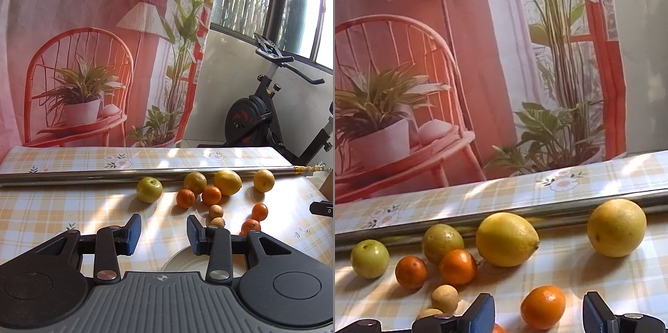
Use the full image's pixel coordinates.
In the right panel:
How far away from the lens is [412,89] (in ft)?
2.451

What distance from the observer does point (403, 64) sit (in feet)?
2.357

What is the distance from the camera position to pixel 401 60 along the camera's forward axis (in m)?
0.714

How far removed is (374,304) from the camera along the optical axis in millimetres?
350

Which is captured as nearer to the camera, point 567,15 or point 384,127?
point 384,127

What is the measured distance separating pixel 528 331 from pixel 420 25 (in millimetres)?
656

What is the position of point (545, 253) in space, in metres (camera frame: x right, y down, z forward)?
(0.045, 0.091, 0.357)

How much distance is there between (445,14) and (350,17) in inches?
8.20

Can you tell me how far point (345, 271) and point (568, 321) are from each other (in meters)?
0.303

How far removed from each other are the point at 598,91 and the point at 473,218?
0.700 metres

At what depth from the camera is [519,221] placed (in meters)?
0.340

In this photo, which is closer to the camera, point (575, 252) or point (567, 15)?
point (575, 252)

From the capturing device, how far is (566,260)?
1.112 ft

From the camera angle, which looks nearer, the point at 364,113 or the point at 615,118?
the point at 364,113

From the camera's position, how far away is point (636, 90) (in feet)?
4.418

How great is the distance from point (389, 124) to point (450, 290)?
0.521 meters

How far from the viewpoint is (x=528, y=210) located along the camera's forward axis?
387 mm

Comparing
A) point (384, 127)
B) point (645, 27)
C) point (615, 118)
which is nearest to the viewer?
point (384, 127)

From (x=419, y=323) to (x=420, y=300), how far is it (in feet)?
0.899

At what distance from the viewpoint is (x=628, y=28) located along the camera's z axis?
1.242 m

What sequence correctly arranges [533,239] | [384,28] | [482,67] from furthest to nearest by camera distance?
[482,67]
[384,28]
[533,239]

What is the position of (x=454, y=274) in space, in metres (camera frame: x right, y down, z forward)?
(-0.047, 0.105, 0.332)

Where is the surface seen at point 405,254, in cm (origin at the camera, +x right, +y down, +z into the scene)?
(-12.1, 10.6, 41.5)
